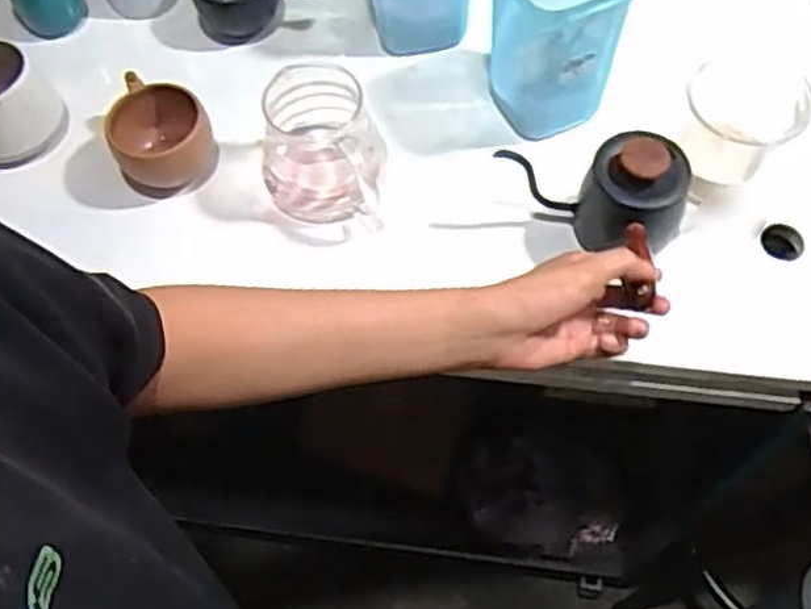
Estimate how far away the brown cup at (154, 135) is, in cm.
69.6
